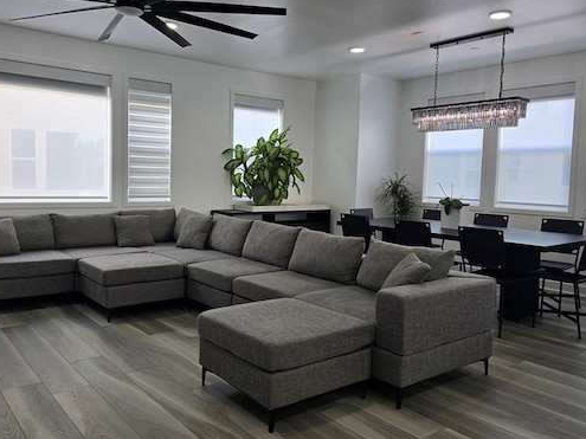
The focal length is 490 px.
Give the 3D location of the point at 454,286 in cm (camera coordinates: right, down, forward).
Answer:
(101, 42, 319)

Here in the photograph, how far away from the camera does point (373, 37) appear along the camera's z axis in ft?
17.1

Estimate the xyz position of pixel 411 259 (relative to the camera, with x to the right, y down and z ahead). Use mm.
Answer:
(788, 267, 3358)

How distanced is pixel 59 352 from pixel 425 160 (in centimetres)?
561

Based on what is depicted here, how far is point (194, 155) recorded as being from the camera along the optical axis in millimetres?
6529

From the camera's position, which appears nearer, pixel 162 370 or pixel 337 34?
pixel 162 370

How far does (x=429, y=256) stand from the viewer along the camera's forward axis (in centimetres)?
347

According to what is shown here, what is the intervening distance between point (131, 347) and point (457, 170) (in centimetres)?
511

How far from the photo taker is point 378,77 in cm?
728

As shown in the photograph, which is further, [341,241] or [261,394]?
[341,241]

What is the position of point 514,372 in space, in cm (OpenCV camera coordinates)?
(153, 106, 354)

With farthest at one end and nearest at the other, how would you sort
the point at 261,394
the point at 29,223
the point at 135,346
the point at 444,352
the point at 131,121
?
the point at 131,121 > the point at 29,223 > the point at 135,346 > the point at 444,352 > the point at 261,394

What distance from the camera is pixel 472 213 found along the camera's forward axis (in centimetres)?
685

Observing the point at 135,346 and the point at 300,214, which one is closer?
the point at 135,346

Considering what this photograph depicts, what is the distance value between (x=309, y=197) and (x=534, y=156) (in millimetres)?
3221

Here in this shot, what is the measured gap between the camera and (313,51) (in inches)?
230

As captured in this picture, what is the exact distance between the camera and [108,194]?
19.3 ft

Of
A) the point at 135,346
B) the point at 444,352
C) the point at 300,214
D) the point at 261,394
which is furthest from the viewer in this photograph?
the point at 300,214

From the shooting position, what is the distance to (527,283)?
474cm

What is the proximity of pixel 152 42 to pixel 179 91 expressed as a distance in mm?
902

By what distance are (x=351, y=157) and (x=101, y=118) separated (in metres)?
3.47

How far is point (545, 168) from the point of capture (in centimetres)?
615

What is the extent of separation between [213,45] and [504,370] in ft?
14.4
